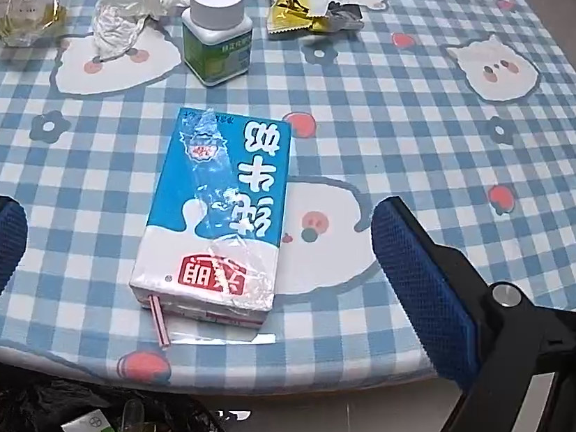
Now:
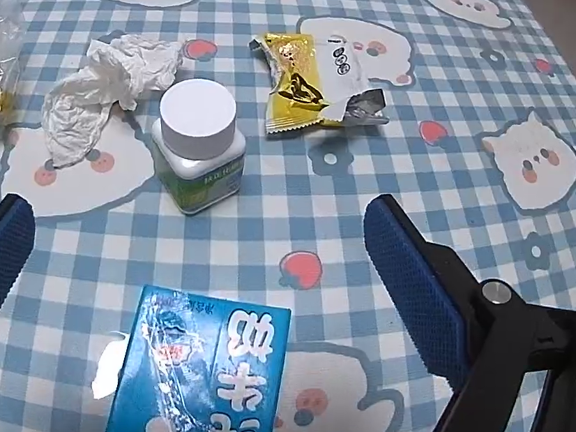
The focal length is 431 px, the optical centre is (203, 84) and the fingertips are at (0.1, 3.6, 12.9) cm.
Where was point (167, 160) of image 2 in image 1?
[192, 34]
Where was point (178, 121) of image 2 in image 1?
out of view
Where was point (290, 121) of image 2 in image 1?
[286, 24]
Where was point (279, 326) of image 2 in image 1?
[284, 137]
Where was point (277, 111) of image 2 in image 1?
[276, 17]
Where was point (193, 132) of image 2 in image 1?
[213, 4]
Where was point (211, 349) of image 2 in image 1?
[233, 147]
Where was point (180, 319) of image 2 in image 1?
[208, 128]
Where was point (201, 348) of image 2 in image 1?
[225, 146]
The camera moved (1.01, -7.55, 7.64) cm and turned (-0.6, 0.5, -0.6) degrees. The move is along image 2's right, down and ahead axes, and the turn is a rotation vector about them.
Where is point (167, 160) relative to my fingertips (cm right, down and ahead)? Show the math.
Same point in image 1: (192, 34)
Lens distortion: small
Corrected for the turn = (192, 34) rotated by (0.6, -0.5, 0.6) degrees = (189, 29)
Shift in y = 29 − 160 = -131 px
Pixels from centre = 29 − 84 = -55 px
Depth = (focal length × move down − pixels from centre × move ahead) / shift = (431 × (-7.55) − (-55) × 7.64) / (-131) = (-3254.05 − (-420.2)) / (-131) = -2833.85 / (-131) = 21.6 cm
Right of the camera = (x − centre x) × depth / focal length = (167 − 203) × 21.6 / 431 = -1.8 cm
Down from the camera = (y − centre y) × depth / focal length = (160 − 84) × 21.6 / 431 = 3.8 cm
Offset = (right, down, depth) − fingertips = (-1.8, 3.8, 21.6) − (0.1, 3.6, 12.9) = (-1.9, 0.2, 8.7) cm
Would closing now pinch that exact spot? no
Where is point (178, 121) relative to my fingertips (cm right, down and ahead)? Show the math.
Same point in image 1: out of view, so can't triangulate
Depth ≈ 19.9 cm
Right of the camera = (x − centre x) × depth / focal length = (178 − 203) × 19.9 / 431 = -1.2 cm
Down from the camera = (y − centre y) × depth / focal length = (121 − 84) × 19.9 / 431 = 1.7 cm
Offset = (right, down, depth) − fingertips = (-1.2, 1.7, 19.9) − (0.1, 3.6, 12.9) = (-1.3, -1.9, 7.0) cm
Would closing now pinch that exact spot? no
